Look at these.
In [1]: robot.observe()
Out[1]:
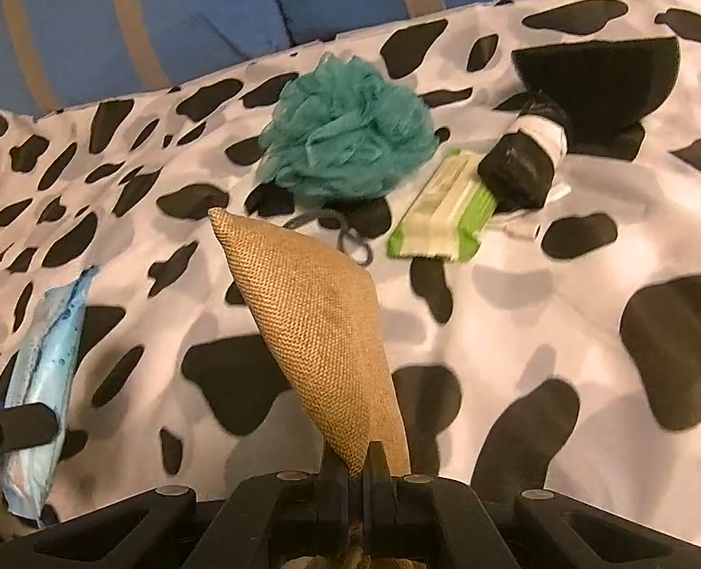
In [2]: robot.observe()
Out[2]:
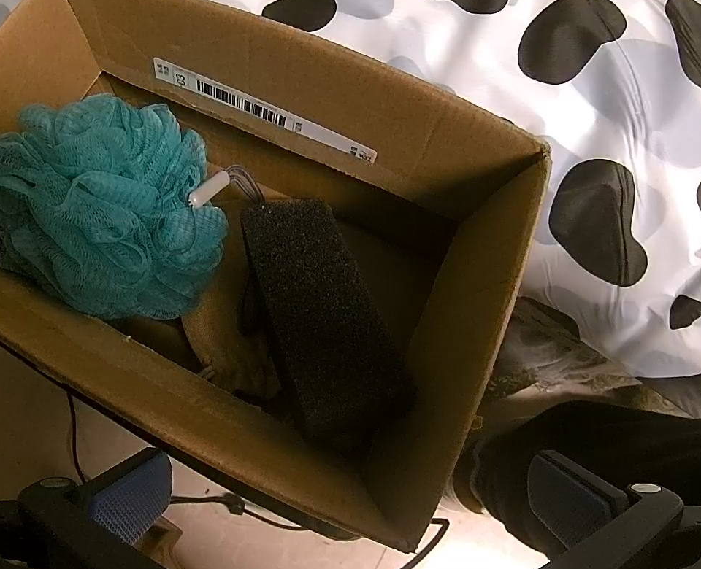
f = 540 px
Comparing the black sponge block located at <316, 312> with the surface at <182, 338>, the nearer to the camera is the black sponge block located at <316, 312>.
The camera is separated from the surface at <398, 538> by 16.6cm.
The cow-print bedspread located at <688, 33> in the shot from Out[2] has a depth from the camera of 26.3cm.
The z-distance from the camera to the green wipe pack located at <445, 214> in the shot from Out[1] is 34.2cm.
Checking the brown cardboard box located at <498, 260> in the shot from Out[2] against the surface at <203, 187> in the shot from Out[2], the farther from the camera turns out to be the surface at <203, 187> in the shot from Out[2].
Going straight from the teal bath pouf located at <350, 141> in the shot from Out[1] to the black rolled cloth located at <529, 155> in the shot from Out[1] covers 12.5cm.
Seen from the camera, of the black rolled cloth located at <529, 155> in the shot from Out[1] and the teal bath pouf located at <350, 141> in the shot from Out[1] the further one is the teal bath pouf.
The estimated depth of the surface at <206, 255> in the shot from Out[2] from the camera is 27.2cm.
